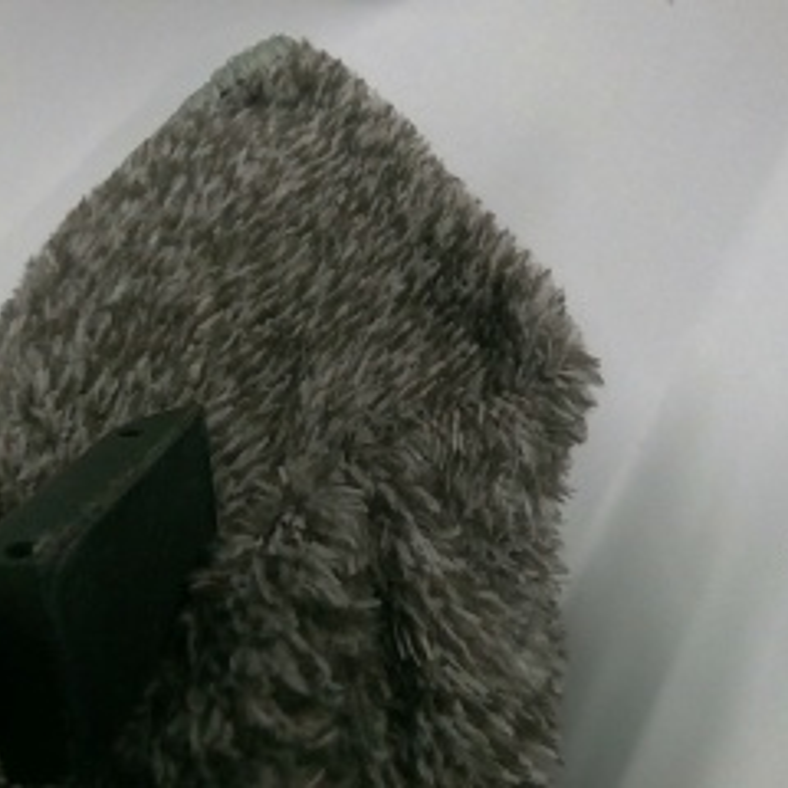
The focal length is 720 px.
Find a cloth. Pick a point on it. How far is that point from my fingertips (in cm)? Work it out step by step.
Where the fingertips would meet: pixel (507, 441), depth: about 11.4 cm
Cloth: pixel (293, 412), depth: about 11.8 cm
Ahead = object depth - fingertip depth = 11.8 - 11.4 = 0.4 cm
Right of the fingertips: about -3.5 cm
Down from the fingertips: about -0.5 cm
Distance = sqrt(ahead^2 + right^2 + down^2) = sqrt(0.4^2 + (-3.5)^2 + (-0.5)^2) = 3.6 cm
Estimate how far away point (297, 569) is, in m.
0.076
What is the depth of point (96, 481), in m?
0.069
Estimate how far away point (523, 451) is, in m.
0.112
